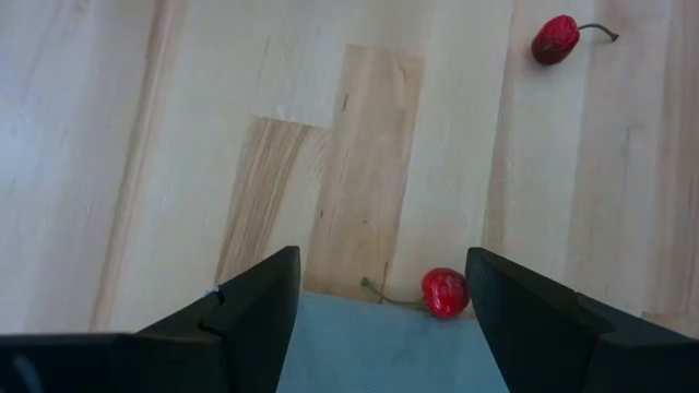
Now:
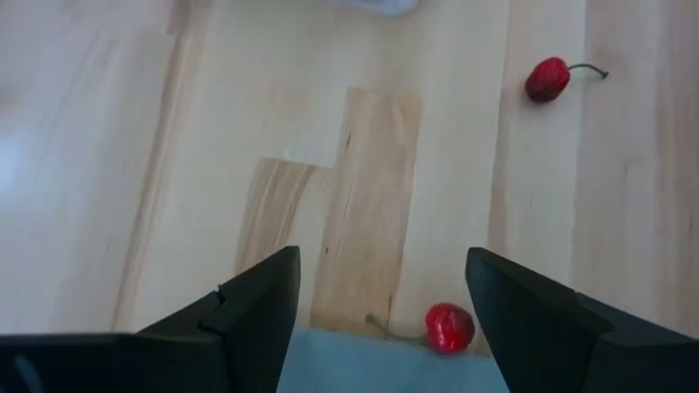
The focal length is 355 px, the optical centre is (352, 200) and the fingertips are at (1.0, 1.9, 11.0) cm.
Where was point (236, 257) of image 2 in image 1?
[227, 222]
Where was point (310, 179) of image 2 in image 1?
[305, 140]
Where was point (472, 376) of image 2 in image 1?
[465, 343]
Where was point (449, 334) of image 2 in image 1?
[445, 299]
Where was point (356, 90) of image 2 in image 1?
[354, 46]
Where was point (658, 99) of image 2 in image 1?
[667, 64]
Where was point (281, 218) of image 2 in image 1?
[274, 181]
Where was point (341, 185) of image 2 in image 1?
[337, 147]
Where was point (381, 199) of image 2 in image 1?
[378, 163]
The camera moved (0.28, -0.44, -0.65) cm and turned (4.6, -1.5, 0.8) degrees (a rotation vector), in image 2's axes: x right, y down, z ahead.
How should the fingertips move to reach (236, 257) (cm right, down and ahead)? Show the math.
Same point in image 1: (227, 222)
Lens distortion: small
Without the rotation = (227, 222) rotated by (-4.6, 1.5, -0.8) degrees = (237, 252)
Parallax in y = 252 - 257 = -5 px, too small to triangulate
Estimated depth: about 18.7 cm
Right of the camera = (x - centre x) * depth / focal length = (236 - 352) * 18.7 / 355 = -6.1 cm
Down from the camera = (y - centre y) * depth / focal length = (257 - 200) * 18.7 / 355 = 3.0 cm
From the fingertips = (right, down, depth) - fingertips = (-6.1, 3.0, 18.7) - (1.0, 1.9, 11.0) = (-7.1, 1.1, 7.7) cm
Would the fingertips close on that exact spot? no
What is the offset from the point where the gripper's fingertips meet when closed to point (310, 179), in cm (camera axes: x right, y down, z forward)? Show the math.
Same point in image 1: (305, 140)
Lens distortion: small
Without the rotation = (305, 140) rotated by (-4.6, 1.5, -0.8) degrees = (314, 170)
Parallax in y = 170 - 179 = -9 px, too small to triangulate
Estimated depth: about 19.3 cm
Right of the camera = (x - centre x) * depth / focal length = (310 - 352) * 19.3 / 355 = -2.3 cm
Down from the camera = (y - centre y) * depth / focal length = (179 - 200) * 19.3 / 355 = -1.1 cm
From the fingertips = (right, down, depth) - fingertips = (-2.3, -1.1, 19.3) - (1.0, 1.9, 11.0) = (-3.3, -3.0, 8.3) cm
Would the fingertips close on that exact spot? no
